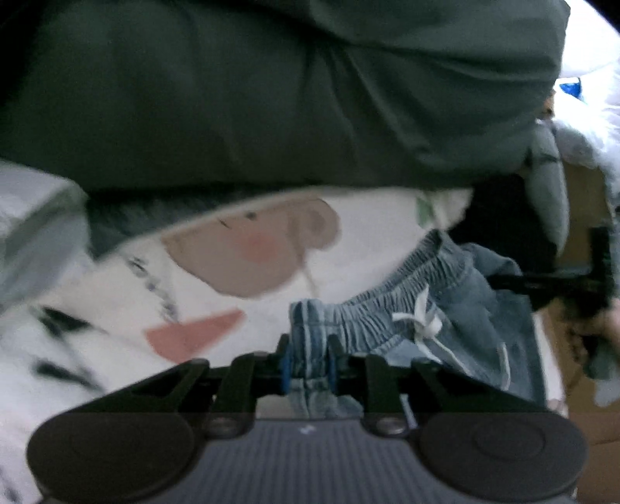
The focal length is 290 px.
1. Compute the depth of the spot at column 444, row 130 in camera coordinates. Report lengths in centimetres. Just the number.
32
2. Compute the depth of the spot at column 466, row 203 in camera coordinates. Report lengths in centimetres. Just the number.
43
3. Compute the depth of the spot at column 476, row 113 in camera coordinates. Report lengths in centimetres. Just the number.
30
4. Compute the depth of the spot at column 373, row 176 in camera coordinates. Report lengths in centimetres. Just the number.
36
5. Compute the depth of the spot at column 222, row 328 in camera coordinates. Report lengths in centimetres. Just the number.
25
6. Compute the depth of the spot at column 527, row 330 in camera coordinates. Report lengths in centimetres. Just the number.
36
